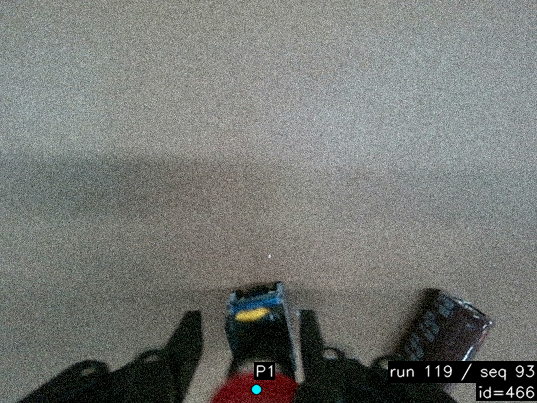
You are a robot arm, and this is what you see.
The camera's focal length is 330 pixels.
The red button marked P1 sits 11 centimetres from the camera.
